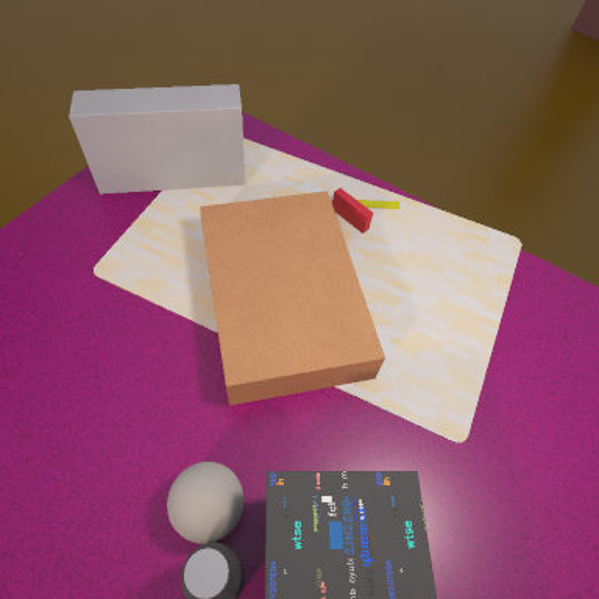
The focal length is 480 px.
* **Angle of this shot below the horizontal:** 57°
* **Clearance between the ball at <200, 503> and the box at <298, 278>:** 6.7 cm
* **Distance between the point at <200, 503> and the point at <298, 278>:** 24.9 cm
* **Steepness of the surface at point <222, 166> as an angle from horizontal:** 90°
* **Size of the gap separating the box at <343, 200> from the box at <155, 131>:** 12.7 cm
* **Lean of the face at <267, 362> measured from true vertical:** 90°
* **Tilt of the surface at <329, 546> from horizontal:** 0°
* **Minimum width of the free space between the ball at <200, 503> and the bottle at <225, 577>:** 0.5 cm
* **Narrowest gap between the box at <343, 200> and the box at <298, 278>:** 2.1 cm
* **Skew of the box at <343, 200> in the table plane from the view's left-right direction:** 46°
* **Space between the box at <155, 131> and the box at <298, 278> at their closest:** 8.1 cm
